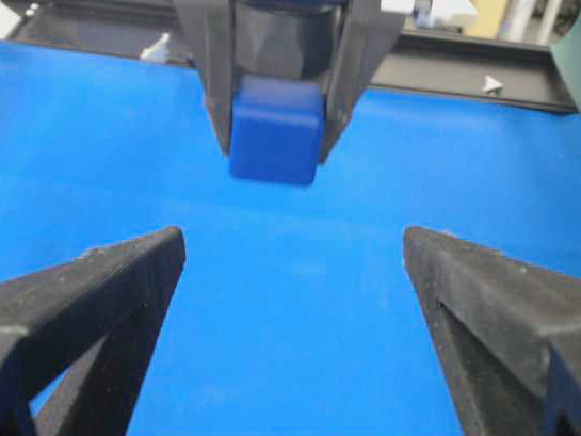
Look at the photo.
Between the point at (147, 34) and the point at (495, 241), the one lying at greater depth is the point at (147, 34).
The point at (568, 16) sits 288.5 cm from the camera.
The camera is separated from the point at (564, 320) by 9.4 cm.
